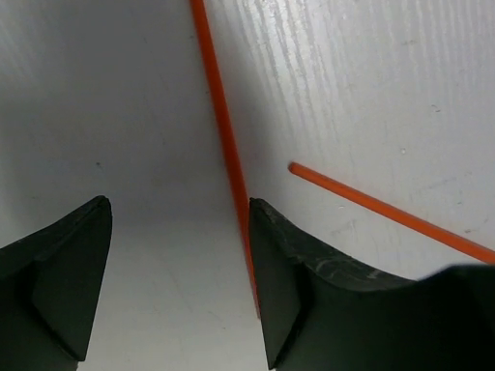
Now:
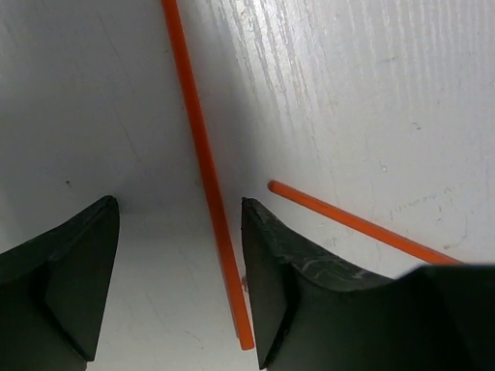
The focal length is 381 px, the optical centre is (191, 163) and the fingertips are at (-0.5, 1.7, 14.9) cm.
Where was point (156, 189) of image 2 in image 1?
[180, 171]
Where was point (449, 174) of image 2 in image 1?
[469, 157]
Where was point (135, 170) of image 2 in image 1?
[161, 152]
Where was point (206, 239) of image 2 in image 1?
[229, 218]
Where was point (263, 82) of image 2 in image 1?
[283, 66]
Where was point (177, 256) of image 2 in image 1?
[200, 236]
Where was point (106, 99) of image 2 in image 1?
[134, 85]
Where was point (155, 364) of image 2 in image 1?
[179, 344]
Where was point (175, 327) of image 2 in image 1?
[198, 307]
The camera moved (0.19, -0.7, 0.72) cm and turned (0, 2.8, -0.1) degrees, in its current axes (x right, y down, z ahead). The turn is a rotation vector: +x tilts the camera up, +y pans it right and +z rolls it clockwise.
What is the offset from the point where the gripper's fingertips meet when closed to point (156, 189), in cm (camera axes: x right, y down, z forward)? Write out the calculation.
Match in image 1: (180, 171)
Lens distortion: small
Without the rotation = (180, 171) rotated by (0, -2.8, 0.1) degrees = (161, 171)
Shift in y = 171 - 189 = -18 px
Pixels from centre = 171 - 163 = 8 px
Depth = (focal length * move down - pixels from centre * move ahead) / shift = (381 * (-0.7) - 8 * 0.72) / (-18) = (-266.7 - 5.76) / (-18) = -272.46 / (-18) = 15.1 cm
Right of the camera = (x - centre x) * depth / focal length = (156 - 191) * 15.1 / 381 = -1.4 cm
Down from the camera = (y - centre y) * depth / focal length = (189 - 163) * 15.1 / 381 = 1.0 cm
Offset = (right, down, depth) - fingertips = (-1.4, 1.0, 15.1) - (-0.5, 1.7, 14.9) = (-0.9, -0.7, 0.2) cm
Between the fingers? maybe
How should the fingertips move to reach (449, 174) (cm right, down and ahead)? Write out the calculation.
Match in image 1: (469, 157)
Lens distortion: small
Without the rotation = (469, 157) rotated by (0, -2.8, 0.1) degrees = (441, 158)
Shift in y = 158 - 174 = -16 px
Pixels from centre = 158 - 163 = -5 px
Depth = (focal length * move down - pixels from centre * move ahead) / shift = (381 * (-0.7) - (-5) * 0.72) / (-16) = (-266.7 - (-3.6)) / (-16) = -263.1 / (-16) = 16.4 cm
Right of the camera = (x - centre x) * depth / focal length = (449 - 191) * 16.4 / 381 = 11.1 cm
Down from the camera = (y - centre y) * depth / focal length = (174 - 163) * 16.4 / 381 = 0.5 cm
Offset = (right, down, depth) - fingertips = (11.1, 0.5, 16.4) - (-0.5, 1.7, 14.9) = (11.6, -1.2, 1.5) cm
Between the fingers? no
